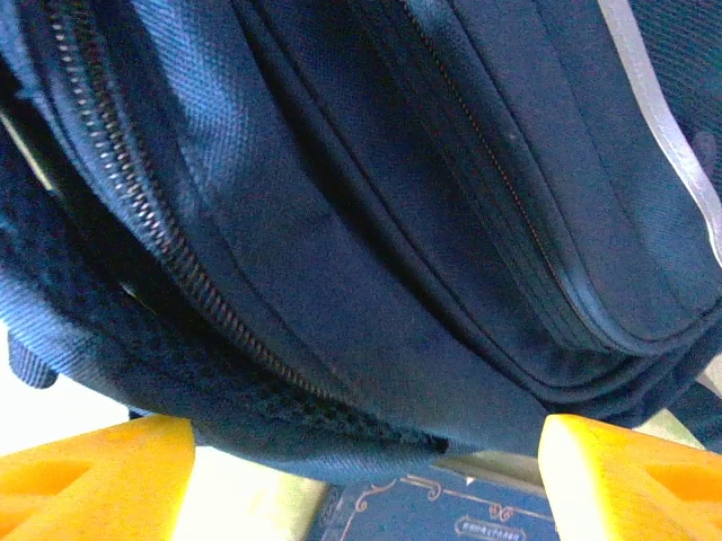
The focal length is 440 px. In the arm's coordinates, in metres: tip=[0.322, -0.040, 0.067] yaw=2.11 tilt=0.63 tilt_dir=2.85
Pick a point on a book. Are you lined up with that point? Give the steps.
Book: at (450, 512)
Going straight down, the gripper lands at: (366, 408)
Error right in the image ≈ 0.059 m
Error up in the image ≈ -0.068 m
Image right, in the arm's axes = (cos(yaw), sin(yaw)) = (cos(2.11), sin(2.11)) = (-0.513, 0.858)
Image up, in the arm's axes = (-sin(yaw), cos(yaw)) = (-0.858, -0.513)
Move = error right · image right + error up · image up = 0.059 · (-0.513, 0.858) + (-0.068) · (-0.858, -0.513) = (0.028, 0.086) m
Target = tip + move = (0.322, -0.040) + (0.028, 0.086) = (0.350, 0.046) m
Distance to move = √(0.028² + 0.086²) = 0.090 m
Lined up (within 0.02 m)? 0.090 ≥ 0.02, so no
